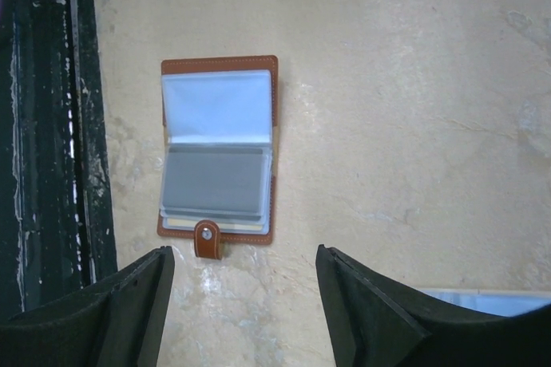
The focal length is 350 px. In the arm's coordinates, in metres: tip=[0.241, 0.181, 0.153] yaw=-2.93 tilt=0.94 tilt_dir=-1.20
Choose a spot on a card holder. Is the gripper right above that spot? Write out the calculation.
Card holder: at (219, 91)
Spot straight below the gripper: (283, 230)
Error right in the picture ≈ -0.050 m
Error up in the picture ≈ 0.116 m
Picture right, in the arm's axes = (cos(yaw), sin(yaw)) = (cos(-2.93), sin(-2.93)) = (-0.978, -0.210)
Picture up, in the arm's axes = (-sin(yaw), cos(yaw)) = (0.210, -0.978)
Move = error right · picture right + error up · picture up = -0.050 · (-0.978, -0.210) + 0.116 · (0.210, -0.978) = (0.073, -0.103) m
New position = tip + move = (0.241, 0.181) + (0.073, -0.103) = (0.314, 0.078) m
Distance to move = √(0.073² + (-0.103)²) = 0.126 m
Lined up (within 0.02 m)? 0.126 ≥ 0.02, so no
